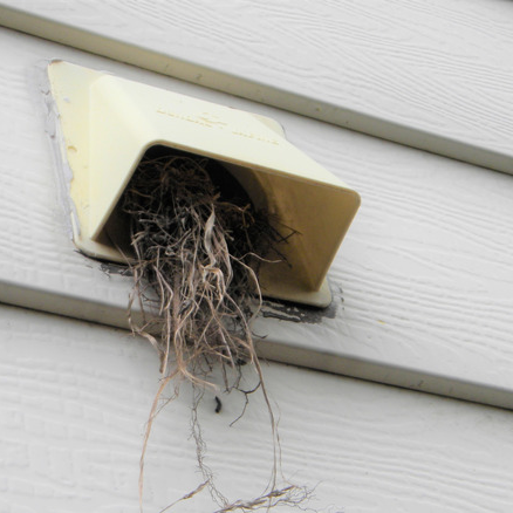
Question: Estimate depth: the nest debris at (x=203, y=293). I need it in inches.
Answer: Somewhere near 27.8 inches.

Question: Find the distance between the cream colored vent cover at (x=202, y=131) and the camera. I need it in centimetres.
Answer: The camera is 71.7 centimetres from the cream colored vent cover at (x=202, y=131).

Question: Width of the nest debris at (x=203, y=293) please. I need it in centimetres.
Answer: 9.4 centimetres or so.

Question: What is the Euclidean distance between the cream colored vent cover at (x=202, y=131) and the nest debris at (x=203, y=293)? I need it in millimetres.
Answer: Just about 96 millimetres.

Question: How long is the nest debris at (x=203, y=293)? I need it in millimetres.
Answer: I make the nest debris at (x=203, y=293) about 223 millimetres.

